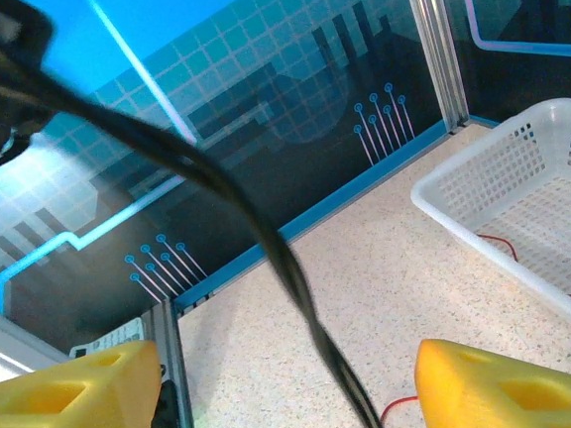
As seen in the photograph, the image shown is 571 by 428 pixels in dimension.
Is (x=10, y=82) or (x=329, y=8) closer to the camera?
(x=10, y=82)

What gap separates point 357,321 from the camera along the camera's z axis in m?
0.554

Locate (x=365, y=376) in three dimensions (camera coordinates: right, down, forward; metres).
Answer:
(0.100, 0.205, 0.487)

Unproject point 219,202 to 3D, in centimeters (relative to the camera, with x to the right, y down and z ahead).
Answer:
(-12.9, -2.2, 75.8)

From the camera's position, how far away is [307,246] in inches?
28.68

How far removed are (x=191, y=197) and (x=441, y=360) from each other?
2.264 ft

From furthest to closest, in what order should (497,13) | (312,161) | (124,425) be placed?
(312,161), (497,13), (124,425)

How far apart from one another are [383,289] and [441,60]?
0.481 m

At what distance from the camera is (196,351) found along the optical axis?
25.86 inches

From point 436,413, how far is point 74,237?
0.739m

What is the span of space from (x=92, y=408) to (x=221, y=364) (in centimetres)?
58.7

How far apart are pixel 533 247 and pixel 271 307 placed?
0.395 meters

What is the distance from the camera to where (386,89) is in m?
0.771

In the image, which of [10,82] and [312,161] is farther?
[312,161]

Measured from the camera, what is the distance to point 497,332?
452 mm

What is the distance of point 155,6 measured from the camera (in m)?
0.584

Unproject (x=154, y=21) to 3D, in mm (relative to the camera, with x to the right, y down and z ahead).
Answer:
(-202, -297, 592)

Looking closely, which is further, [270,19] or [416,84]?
[416,84]

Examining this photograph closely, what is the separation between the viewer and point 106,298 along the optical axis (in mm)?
767

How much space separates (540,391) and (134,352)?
0.080 metres

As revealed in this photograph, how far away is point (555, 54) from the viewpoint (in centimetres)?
57.1

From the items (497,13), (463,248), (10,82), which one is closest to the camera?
(10,82)

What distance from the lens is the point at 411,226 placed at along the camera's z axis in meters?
0.641
